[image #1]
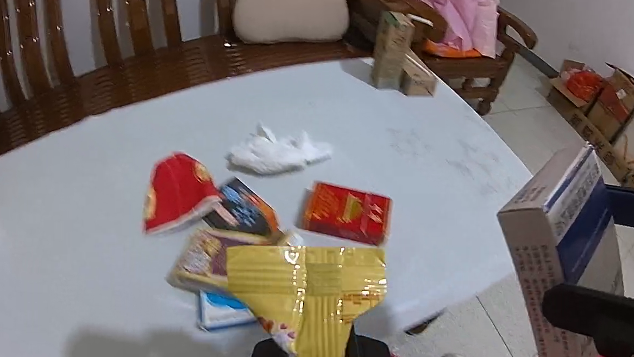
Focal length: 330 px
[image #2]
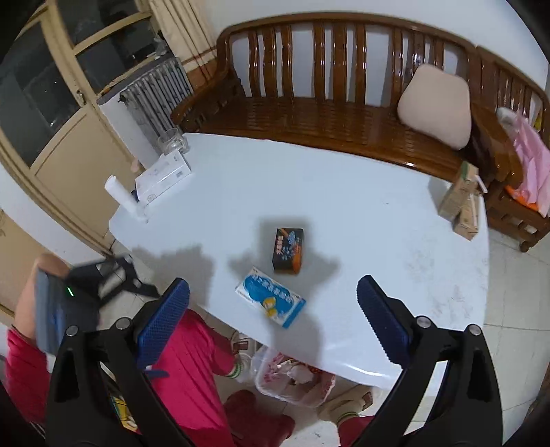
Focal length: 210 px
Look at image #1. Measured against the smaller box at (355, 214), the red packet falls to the left in the image.
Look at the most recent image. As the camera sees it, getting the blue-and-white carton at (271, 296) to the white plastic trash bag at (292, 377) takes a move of 2.8 in to the right, 17.0 in down and 9.8 in forward.
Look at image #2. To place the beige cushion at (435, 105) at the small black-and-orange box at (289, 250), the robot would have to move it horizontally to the left in the image.
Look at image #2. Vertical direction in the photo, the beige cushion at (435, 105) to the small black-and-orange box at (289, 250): down.
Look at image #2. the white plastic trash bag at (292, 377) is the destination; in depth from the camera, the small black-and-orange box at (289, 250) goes farther
